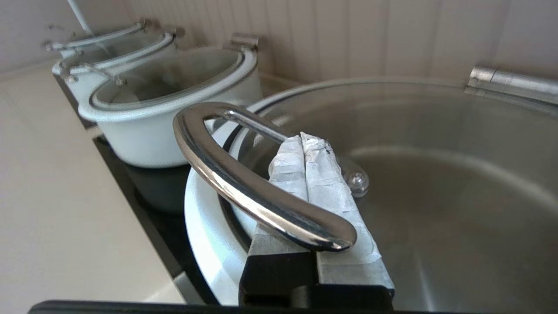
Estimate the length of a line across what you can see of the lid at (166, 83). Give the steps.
True size ≈ 31.4 cm
Edges: (80, 113), (255, 54)
Size in the image = √((255 − 80)² + (113 − 54)²) = 185 px
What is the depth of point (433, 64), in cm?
38.9
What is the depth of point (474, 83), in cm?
30.5
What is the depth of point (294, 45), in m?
0.58
